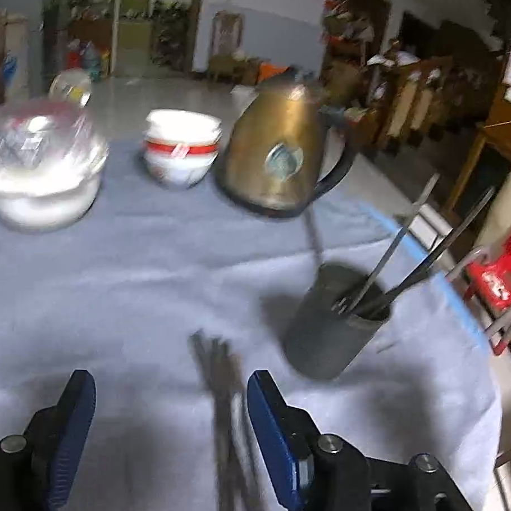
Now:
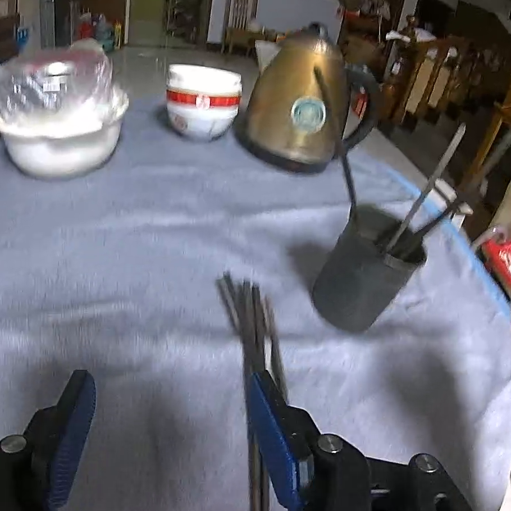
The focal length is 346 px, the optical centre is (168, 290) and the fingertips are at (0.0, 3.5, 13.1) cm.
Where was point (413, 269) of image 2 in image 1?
[380, 325]
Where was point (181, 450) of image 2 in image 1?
[157, 491]
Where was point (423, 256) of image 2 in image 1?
[389, 313]
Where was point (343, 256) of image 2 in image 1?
[309, 313]
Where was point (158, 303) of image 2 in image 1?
[135, 359]
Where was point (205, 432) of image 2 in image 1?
[178, 475]
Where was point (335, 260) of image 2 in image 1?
[303, 316]
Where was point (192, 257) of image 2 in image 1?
[168, 313]
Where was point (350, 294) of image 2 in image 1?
[316, 347]
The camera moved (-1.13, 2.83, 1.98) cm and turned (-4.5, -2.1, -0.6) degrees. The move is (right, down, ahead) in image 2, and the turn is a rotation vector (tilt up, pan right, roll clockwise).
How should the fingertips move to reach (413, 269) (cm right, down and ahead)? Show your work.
In image 1: (380, 325)
Lens distortion: too large to triangulate
Estimated depth ≈ 22.7 cm
Right of the camera ≈ 19.7 cm
Down from the camera ≈ -1.7 cm
Offset = (right, down, depth) − fingertips = (19.7, -1.7, 22.7) − (0.0, 3.5, 13.1) = (19.7, -5.2, 9.6) cm
Between the fingers? no
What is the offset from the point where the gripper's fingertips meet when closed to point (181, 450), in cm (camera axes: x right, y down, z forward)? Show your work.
In image 1: (157, 491)
Lens distortion: too large to triangulate
Estimated depth ≈ 22.7 cm
Right of the camera ≈ 0.9 cm
Down from the camera ≈ 11.3 cm
Offset = (right, down, depth) − fingertips = (0.9, 11.3, 22.7) − (0.0, 3.5, 13.1) = (0.9, 7.8, 9.6) cm
Between the fingers? no
